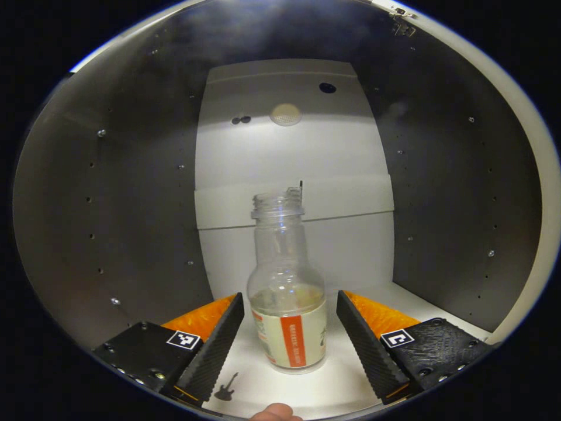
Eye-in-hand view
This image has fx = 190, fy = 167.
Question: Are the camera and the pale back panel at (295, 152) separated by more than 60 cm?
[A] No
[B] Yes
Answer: A

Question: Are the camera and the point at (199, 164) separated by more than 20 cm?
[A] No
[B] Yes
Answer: B

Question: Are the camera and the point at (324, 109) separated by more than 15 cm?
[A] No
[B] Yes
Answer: B

